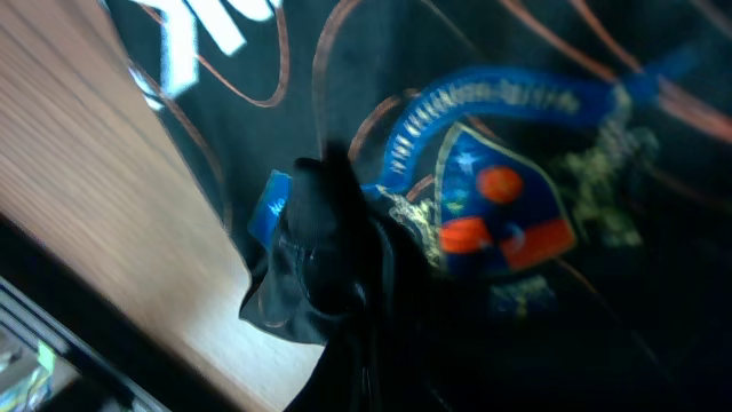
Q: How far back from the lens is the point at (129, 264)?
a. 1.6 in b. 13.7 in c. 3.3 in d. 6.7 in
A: d
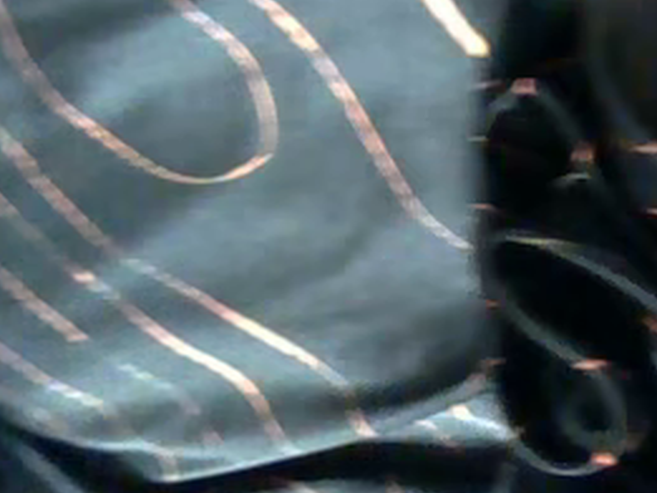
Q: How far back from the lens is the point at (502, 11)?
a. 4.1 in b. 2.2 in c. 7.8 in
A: a
